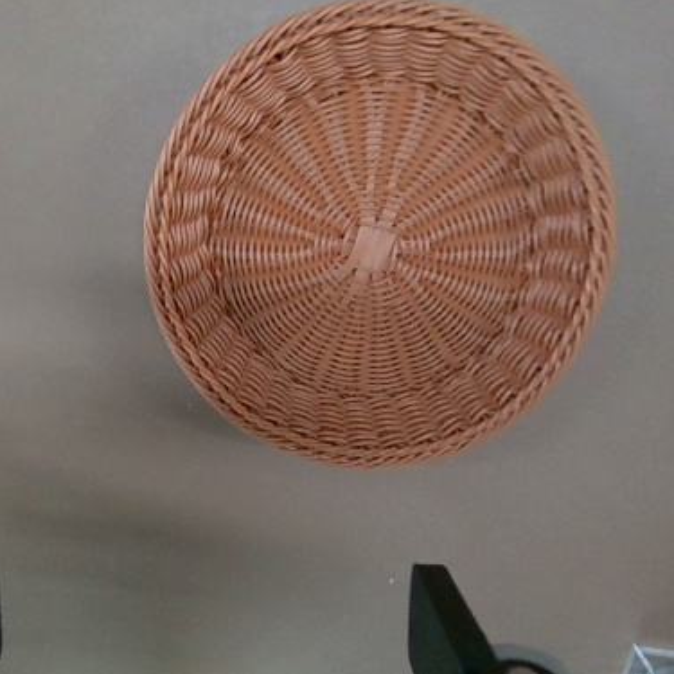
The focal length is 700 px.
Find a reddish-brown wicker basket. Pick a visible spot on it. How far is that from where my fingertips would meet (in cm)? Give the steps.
Where the fingertips would meet: pixel (210, 574), depth ≈ 16.3 cm
Reddish-brown wicker basket: pixel (378, 211), depth ≈ 47.5 cm
Forward = object depth - fingertip depth = 47.5 - 16.3 = 31.2 cm
Right of the fingertips ≈ 9.1 cm
Down from the fingertips ≈ -14.8 cm
Total distance = sqrt(forward^2 + right^2 + down^2) = sqrt(31.2^2 + 9.1^2 + (-14.8)^2) = 35.7 cm
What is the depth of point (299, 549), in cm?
56.2
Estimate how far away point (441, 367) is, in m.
0.496
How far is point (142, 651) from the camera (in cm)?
60.0
